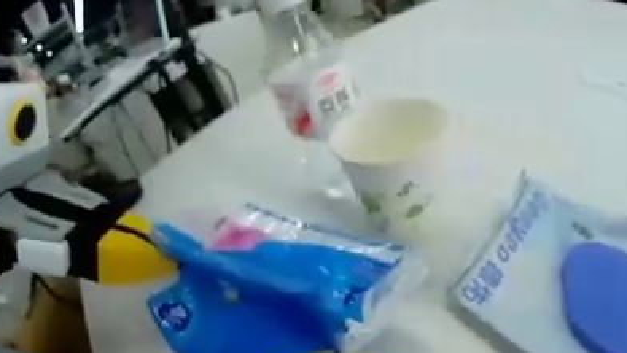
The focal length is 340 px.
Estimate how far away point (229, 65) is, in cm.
174.5
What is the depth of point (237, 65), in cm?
176.9
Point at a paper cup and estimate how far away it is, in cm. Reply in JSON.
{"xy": [387, 143], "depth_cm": 18.6}
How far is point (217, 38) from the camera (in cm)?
165.6
